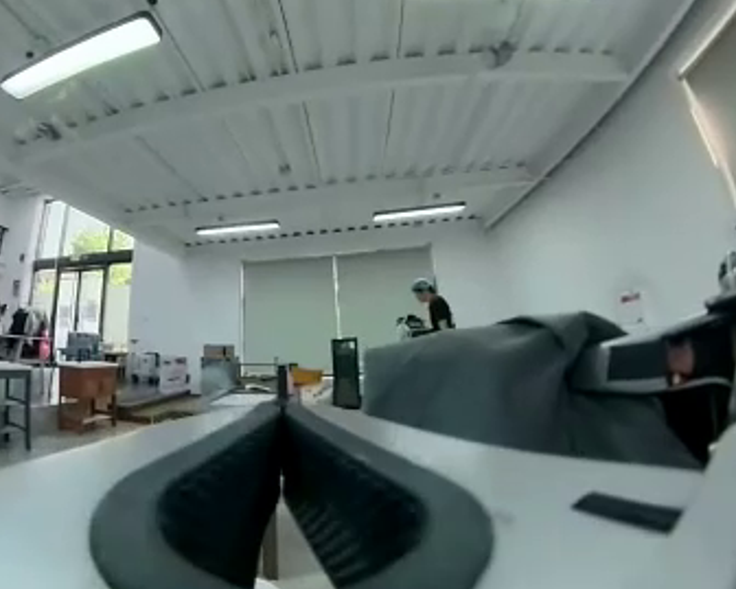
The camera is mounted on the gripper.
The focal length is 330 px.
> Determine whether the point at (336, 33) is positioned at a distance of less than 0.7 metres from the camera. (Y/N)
N
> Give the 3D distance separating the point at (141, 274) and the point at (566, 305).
Around 6.40 metres
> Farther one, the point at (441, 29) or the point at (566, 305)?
The point at (566, 305)
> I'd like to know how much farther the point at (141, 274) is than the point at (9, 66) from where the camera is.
Around 3.70 metres
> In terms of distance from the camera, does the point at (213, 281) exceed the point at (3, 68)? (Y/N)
Y
